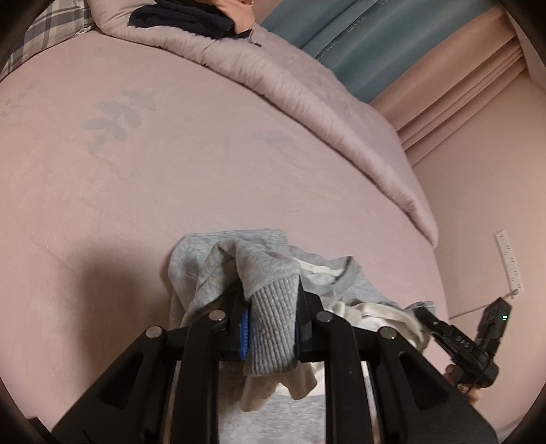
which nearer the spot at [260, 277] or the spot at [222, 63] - the spot at [260, 277]
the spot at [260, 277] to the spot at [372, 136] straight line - 84 cm
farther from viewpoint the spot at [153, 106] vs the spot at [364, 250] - the spot at [364, 250]
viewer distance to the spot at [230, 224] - 22 cm
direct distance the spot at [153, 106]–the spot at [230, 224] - 22 cm
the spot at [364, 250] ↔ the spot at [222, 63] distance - 50 cm
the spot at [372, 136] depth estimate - 72 cm
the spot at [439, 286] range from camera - 66 cm
